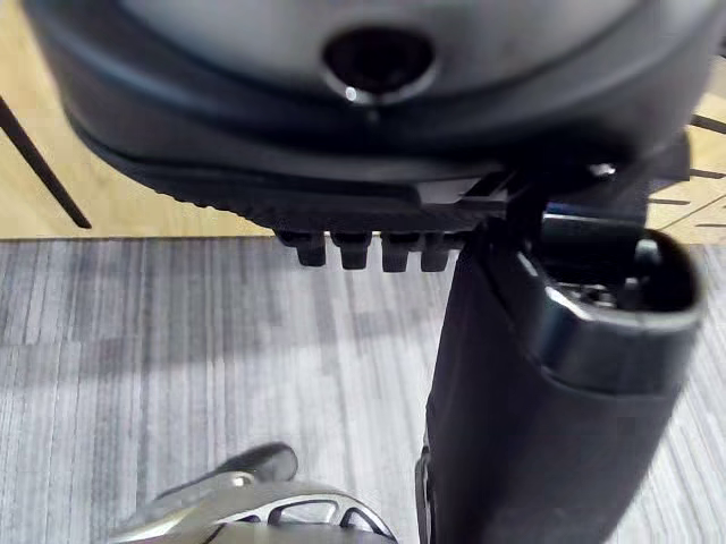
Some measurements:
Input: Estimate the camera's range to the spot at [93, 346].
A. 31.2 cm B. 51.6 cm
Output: B. 51.6 cm
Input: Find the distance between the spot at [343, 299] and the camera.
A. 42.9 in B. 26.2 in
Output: B. 26.2 in
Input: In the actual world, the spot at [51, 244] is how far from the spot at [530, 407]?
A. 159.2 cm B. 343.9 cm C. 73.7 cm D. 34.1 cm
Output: C. 73.7 cm
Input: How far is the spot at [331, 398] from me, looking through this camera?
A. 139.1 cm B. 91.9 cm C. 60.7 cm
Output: C. 60.7 cm
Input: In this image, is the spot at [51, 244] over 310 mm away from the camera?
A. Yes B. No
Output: A. Yes
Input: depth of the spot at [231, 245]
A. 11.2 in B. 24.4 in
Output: B. 24.4 in
